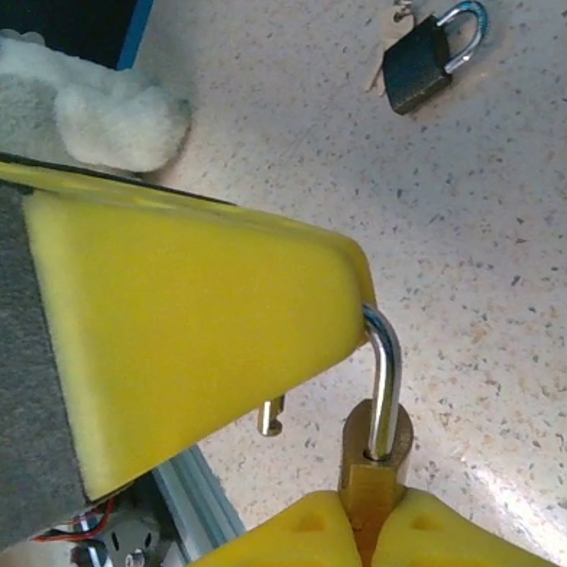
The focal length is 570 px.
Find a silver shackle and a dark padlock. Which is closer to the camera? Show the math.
Silver shackle: pixel (388, 369), depth: about 8.5 cm
Dark padlock: pixel (417, 70), depth: about 23.5 cm
Depths: 8.5 < 23.5
Closer: silver shackle
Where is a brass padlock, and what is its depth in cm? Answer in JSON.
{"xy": [373, 460], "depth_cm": 8.8}
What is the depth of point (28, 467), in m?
0.064
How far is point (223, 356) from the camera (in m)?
0.067
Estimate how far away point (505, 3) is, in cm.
22.2
